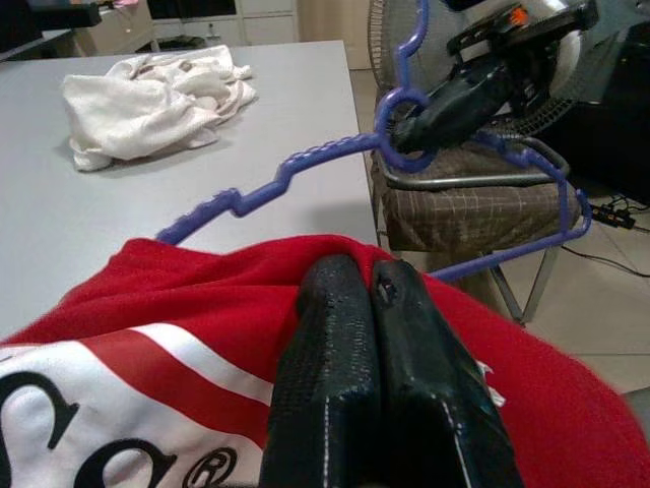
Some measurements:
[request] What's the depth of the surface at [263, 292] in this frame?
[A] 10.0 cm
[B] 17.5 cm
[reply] A
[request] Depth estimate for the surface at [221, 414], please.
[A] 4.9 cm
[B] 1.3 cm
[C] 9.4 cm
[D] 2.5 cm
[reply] C
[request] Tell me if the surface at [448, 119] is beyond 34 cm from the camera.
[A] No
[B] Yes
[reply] A
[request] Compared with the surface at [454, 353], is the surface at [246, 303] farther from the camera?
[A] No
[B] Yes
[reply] B
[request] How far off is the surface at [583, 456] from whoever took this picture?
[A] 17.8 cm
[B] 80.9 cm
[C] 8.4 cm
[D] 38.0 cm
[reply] C
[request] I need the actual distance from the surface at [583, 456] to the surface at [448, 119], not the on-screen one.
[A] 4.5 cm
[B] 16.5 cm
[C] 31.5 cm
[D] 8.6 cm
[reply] B
